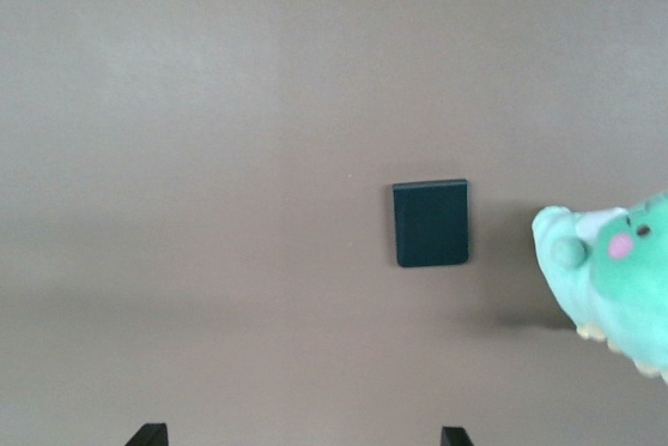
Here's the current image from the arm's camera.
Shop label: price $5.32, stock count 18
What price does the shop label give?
$5.32
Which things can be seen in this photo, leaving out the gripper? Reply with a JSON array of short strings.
["plush toy", "dark rectangular object", "plain brownish-grey surface"]
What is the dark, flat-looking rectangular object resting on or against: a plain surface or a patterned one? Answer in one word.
Plain
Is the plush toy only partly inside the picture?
Yes, it's cut off.
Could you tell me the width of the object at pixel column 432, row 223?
Close to 7.5 cm.
